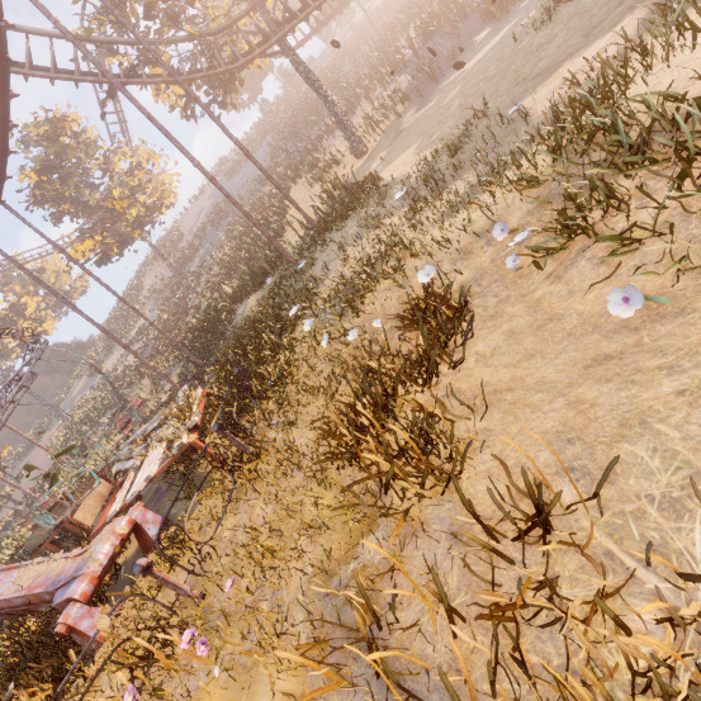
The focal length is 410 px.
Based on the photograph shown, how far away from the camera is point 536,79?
8.09m

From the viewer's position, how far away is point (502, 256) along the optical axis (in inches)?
186

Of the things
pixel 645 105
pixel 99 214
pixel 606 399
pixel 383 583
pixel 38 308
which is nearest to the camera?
pixel 606 399

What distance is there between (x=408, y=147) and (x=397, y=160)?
2.12 feet

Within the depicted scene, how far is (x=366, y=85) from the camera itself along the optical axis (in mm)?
28412

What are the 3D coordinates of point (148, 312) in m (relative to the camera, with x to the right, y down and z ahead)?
(-23.96, -4.42, 47.97)

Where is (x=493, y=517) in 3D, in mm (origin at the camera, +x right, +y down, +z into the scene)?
(836, 984, 2356)

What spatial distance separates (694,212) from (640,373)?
3.51 feet

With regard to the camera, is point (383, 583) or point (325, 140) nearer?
point (383, 583)

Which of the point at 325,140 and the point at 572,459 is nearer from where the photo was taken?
the point at 572,459

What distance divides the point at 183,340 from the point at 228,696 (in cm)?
2133

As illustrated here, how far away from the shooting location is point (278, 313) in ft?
31.6

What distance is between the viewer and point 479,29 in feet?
65.6

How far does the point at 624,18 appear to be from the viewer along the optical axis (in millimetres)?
6587

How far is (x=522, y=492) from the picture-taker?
7.06 feet

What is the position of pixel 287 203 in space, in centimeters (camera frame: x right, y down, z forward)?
(-460, -1052, 2946)

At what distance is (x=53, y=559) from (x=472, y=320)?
23.4ft

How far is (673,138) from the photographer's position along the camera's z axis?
121 inches

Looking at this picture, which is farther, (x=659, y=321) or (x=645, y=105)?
(x=645, y=105)

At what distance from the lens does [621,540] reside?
6.02 ft

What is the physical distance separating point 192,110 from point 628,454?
25.6m

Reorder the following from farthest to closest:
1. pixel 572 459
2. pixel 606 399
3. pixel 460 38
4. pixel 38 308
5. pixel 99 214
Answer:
pixel 38 308, pixel 99 214, pixel 460 38, pixel 606 399, pixel 572 459

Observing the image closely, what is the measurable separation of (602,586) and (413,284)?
14.6 ft
